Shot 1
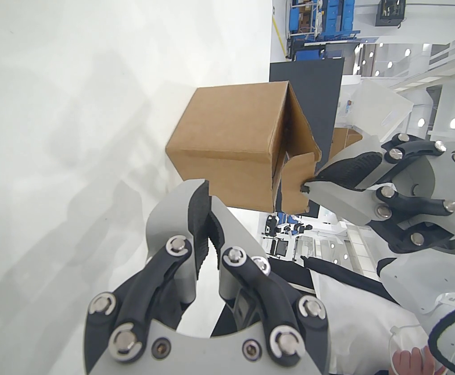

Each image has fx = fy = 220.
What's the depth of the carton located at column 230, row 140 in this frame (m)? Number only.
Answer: 0.157
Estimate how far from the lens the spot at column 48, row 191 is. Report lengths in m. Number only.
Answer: 0.085
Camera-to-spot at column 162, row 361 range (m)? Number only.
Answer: 0.052
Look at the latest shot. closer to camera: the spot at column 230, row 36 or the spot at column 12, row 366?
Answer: spot at column 12, row 366
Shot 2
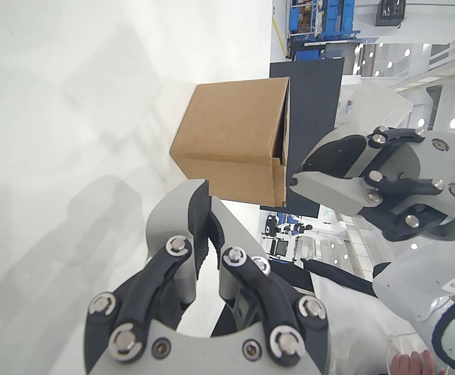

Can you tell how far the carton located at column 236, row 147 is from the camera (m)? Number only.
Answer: 0.158
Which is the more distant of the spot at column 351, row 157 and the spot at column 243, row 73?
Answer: spot at column 243, row 73
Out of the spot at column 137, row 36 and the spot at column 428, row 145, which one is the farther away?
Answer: spot at column 428, row 145
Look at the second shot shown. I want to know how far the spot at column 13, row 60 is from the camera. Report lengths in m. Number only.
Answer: 0.069
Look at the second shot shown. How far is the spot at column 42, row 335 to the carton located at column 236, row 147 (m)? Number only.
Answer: 0.154
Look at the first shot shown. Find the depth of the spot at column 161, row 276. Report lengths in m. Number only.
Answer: 0.074
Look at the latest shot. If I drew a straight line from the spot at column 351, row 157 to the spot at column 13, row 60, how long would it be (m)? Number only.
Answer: 0.191
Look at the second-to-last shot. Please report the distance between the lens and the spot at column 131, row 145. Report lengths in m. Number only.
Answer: 0.132
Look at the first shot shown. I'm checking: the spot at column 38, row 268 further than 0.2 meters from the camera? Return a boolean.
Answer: false
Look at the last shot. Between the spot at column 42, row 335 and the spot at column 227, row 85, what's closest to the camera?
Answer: spot at column 42, row 335
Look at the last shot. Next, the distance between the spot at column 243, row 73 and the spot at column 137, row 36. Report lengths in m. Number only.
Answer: 0.241
